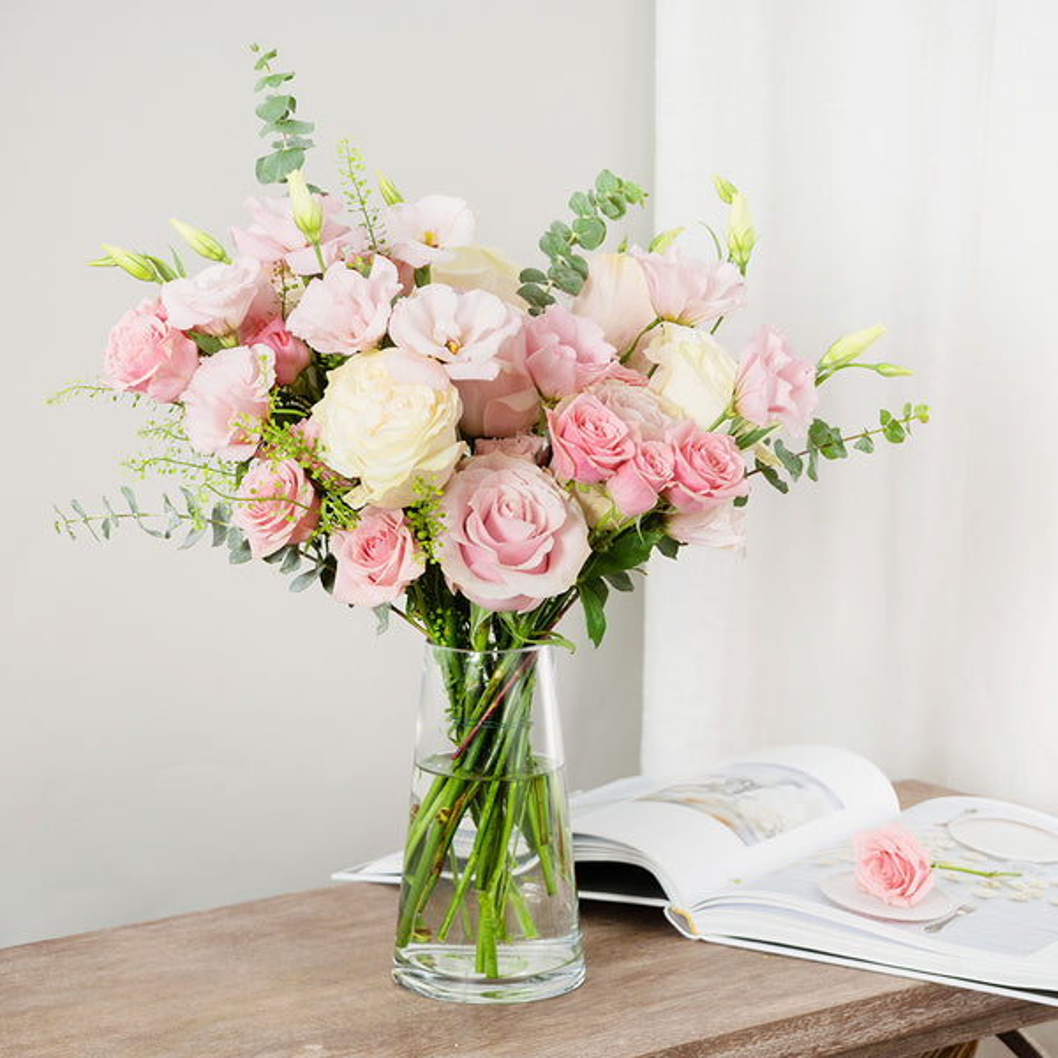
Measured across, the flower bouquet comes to 47.1 cm.
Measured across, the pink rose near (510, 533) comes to 7.8 cm.
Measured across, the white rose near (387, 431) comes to 8.1 cm.
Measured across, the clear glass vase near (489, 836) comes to 9.3 cm.
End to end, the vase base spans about 10.8 cm.
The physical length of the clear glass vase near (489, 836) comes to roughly 20.0 cm.
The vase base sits 117.2 cm from the camera.
